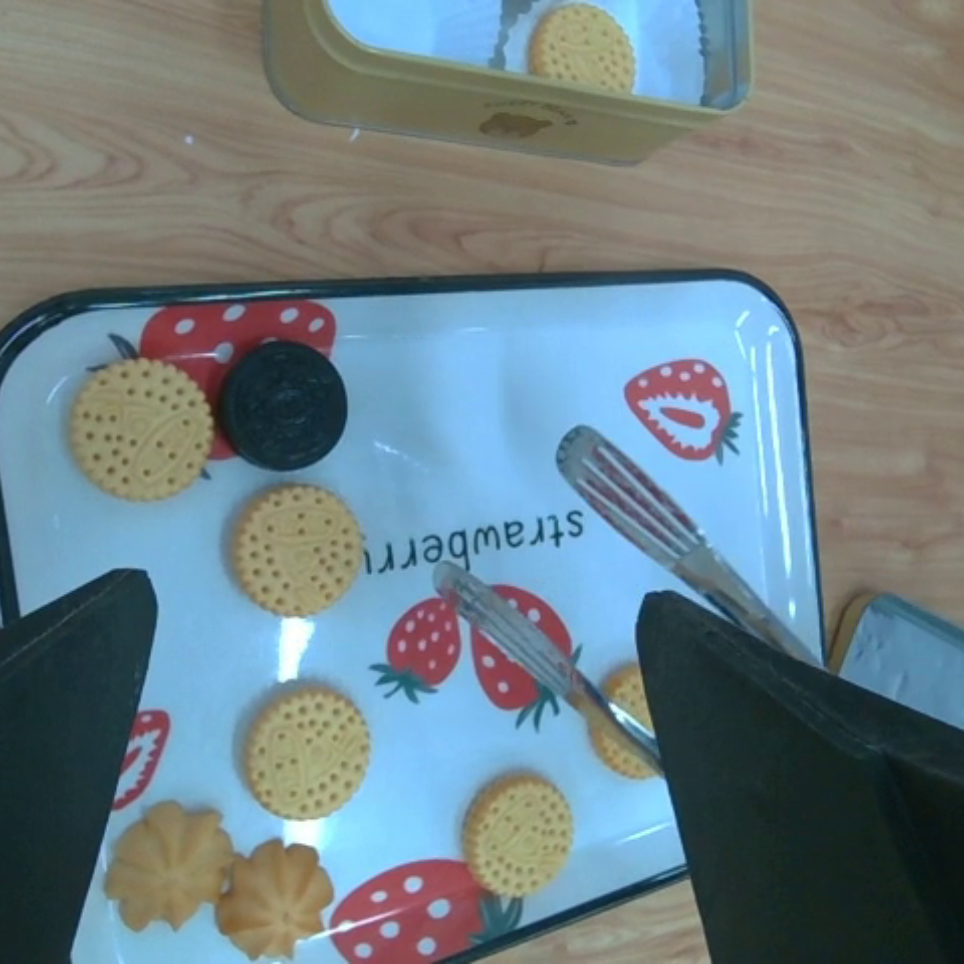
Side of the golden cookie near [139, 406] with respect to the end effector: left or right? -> left
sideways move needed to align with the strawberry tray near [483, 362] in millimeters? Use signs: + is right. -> 33
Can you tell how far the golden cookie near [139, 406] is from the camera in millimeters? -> 290
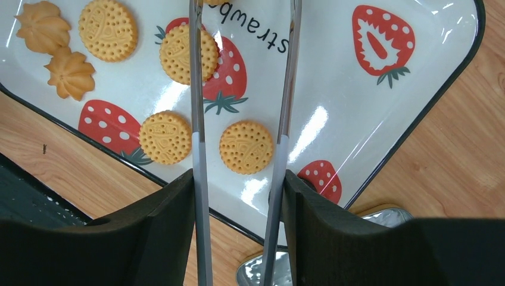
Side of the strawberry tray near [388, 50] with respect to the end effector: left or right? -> right
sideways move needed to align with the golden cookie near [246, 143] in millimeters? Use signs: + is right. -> 2
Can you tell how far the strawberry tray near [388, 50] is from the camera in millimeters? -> 207
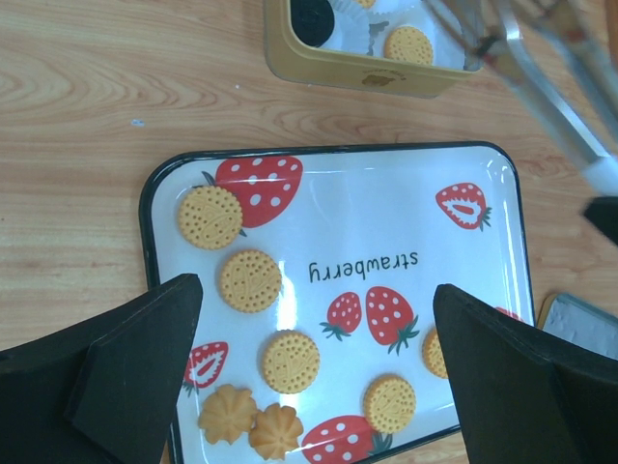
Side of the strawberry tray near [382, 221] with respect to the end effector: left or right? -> right
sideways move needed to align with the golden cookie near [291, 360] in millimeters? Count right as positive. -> -21
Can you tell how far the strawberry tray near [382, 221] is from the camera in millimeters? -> 376
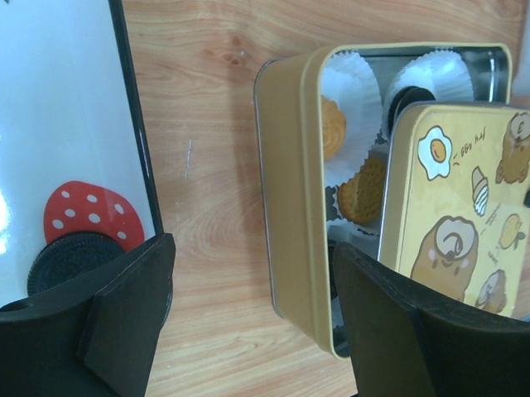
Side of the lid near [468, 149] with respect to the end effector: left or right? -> right
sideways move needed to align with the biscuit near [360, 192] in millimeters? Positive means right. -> 73
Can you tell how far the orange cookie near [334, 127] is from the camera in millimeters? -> 230
